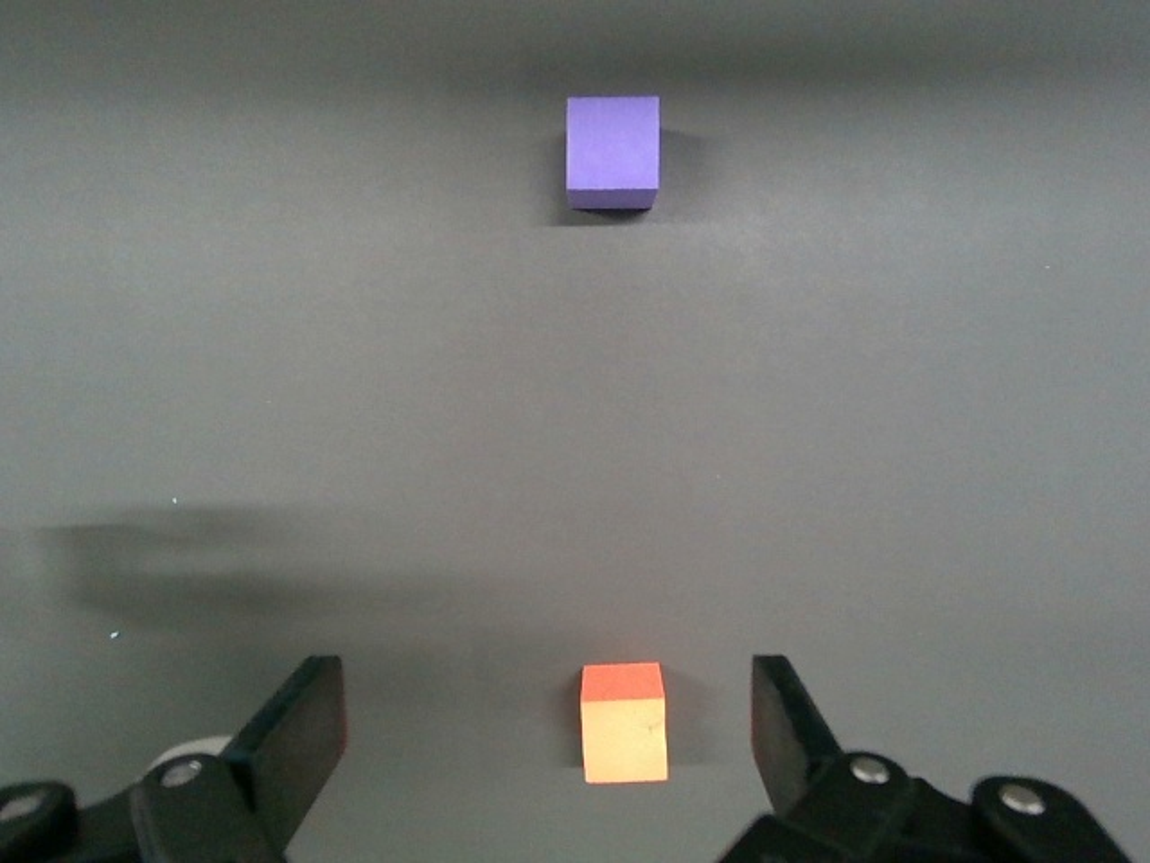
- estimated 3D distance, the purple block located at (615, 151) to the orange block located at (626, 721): 40.0 centimeters
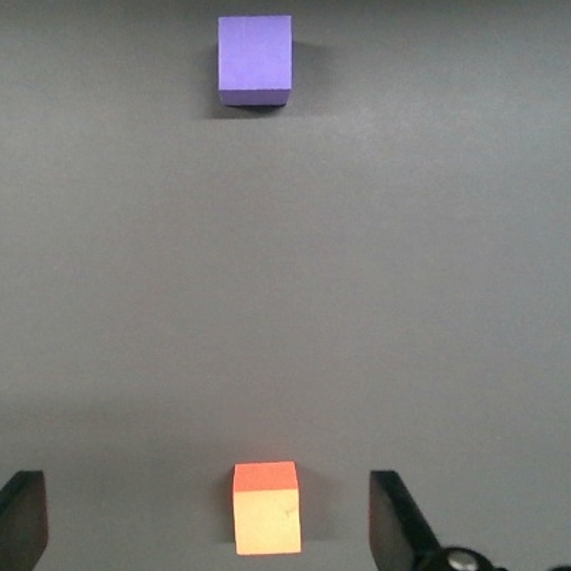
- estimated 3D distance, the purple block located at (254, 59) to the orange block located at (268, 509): 40.2 centimeters
